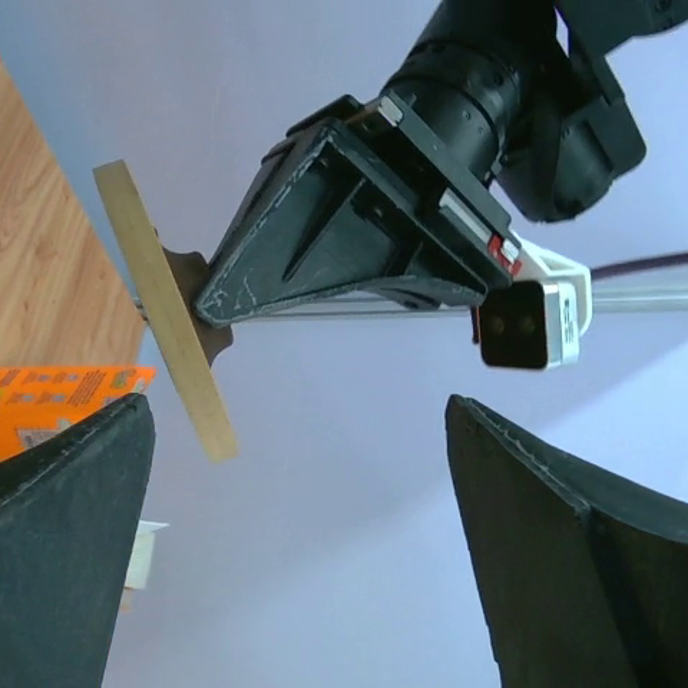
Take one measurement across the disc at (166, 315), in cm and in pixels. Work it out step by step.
Real size ~ 10.3 cm
Endpoints: (106, 165), (225, 460)
Size in the image = sqrt((225 - 106)**2 + (460 - 165)**2) = 318 px
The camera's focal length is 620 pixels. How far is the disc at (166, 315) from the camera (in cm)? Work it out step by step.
Distance from the camera = focal length * real size / size in the image = 620 * 10.3 / 318 = 20.1 cm
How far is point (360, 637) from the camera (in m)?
0.692
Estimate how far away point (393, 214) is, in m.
0.239
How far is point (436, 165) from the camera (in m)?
0.229
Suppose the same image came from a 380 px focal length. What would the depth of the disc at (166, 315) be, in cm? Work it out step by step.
Distance from the camera = focal length * real size / size in the image = 380 * 10.3 / 318 = 12.3 cm
